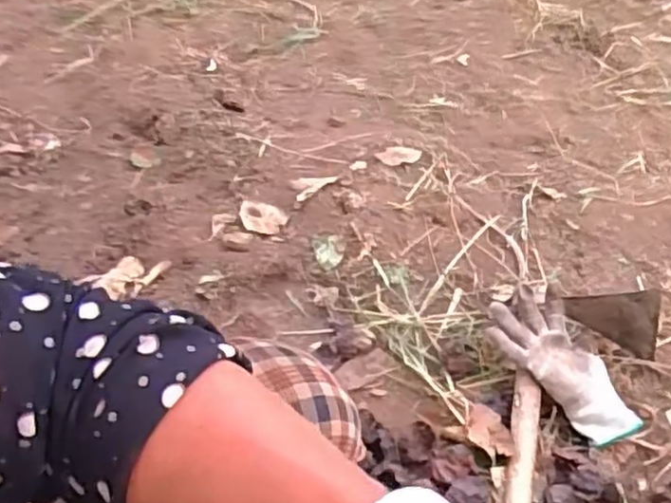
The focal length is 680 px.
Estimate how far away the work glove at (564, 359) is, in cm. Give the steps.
Opposite edges: (514, 292), (635, 433)
True size ~ 21.9 cm
Size in pixels = sqrt((635 - 514)**2 + (433 - 292)**2) = 186 px
Distance = focal length * true size / size in pixels = 680 * 21.9 / 186 = 80.1 cm
